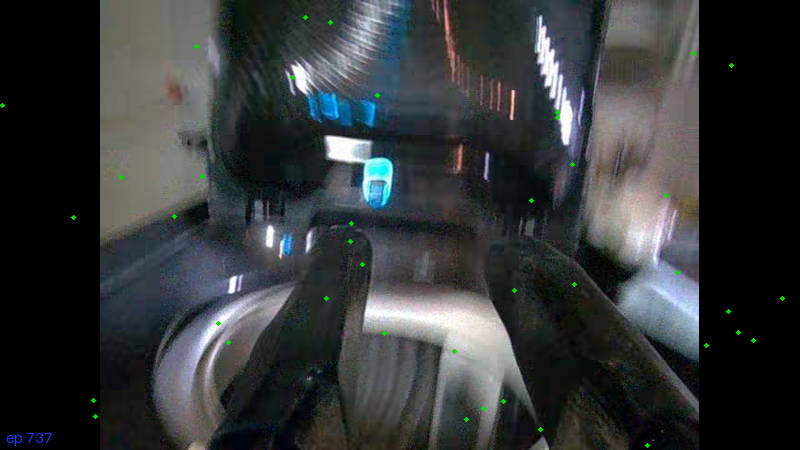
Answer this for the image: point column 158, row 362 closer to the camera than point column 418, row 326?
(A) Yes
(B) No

(A)

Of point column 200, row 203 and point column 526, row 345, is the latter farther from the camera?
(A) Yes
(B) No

(B)

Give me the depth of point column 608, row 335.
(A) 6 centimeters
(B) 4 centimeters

(A)

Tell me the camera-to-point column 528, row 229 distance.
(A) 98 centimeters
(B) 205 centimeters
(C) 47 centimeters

(C)

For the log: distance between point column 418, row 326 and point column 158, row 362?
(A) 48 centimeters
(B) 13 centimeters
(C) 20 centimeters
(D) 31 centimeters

(D)

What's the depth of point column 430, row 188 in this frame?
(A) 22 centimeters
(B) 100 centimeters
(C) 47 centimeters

(C)

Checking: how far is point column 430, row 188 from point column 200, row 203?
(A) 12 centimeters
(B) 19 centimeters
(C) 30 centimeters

(C)

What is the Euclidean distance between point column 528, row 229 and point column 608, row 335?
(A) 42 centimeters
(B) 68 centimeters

(A)

